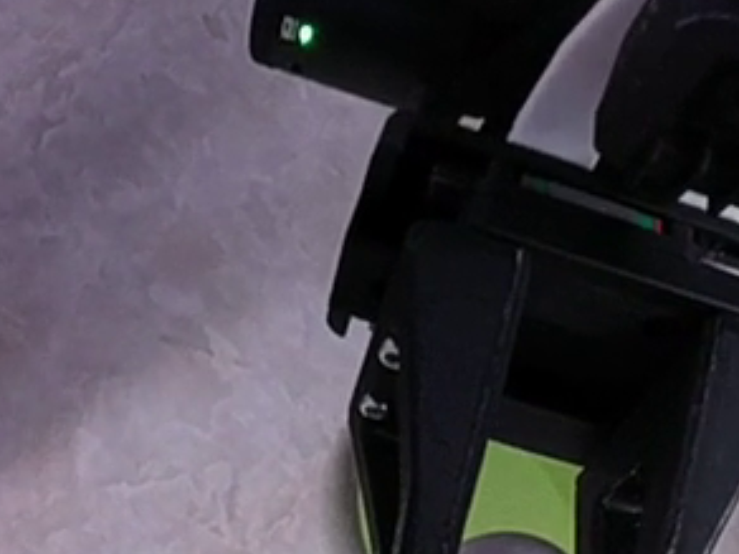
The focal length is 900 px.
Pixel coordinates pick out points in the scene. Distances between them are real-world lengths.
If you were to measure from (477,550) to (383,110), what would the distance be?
41.9cm

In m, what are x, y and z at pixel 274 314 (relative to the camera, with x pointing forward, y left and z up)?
(0.425, 0.045, -0.018)

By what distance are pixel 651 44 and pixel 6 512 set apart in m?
0.295

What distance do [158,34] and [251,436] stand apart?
0.772ft

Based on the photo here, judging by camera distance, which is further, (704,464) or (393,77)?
(393,77)

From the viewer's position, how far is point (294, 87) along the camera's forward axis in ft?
1.692

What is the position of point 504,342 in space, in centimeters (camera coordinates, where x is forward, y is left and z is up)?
(14.9, -2.3, -1.1)

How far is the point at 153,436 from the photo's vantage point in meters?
0.362

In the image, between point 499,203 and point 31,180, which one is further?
point 31,180

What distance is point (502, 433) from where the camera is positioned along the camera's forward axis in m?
0.200

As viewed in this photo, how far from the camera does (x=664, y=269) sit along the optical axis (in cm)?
16.2

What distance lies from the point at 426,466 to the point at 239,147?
350 mm

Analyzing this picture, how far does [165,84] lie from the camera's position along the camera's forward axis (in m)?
0.466

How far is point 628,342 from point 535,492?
0.907ft

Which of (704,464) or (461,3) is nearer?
(704,464)

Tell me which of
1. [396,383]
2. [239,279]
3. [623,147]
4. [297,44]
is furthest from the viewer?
[239,279]

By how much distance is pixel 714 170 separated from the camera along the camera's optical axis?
127 mm

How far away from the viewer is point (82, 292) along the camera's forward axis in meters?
0.379

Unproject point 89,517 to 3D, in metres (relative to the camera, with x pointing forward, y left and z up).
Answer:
(0.331, 0.110, -0.094)

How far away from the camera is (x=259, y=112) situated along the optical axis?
49.0cm

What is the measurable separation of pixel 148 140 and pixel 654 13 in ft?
1.196

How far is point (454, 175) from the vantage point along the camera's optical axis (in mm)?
173

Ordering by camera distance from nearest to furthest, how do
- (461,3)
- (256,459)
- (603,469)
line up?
(603,469)
(461,3)
(256,459)
